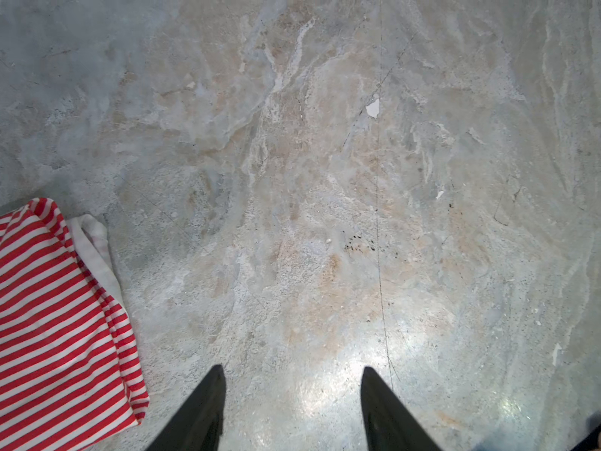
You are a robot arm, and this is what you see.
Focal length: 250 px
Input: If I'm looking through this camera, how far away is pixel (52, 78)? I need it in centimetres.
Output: 23.3 centimetres
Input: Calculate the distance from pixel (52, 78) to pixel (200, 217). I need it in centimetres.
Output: 18.3 centimetres
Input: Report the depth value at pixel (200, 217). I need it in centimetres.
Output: 24.0 centimetres
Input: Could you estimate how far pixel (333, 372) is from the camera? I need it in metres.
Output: 0.242 metres
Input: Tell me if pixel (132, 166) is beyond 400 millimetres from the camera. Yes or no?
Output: no
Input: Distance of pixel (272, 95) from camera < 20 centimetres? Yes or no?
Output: no
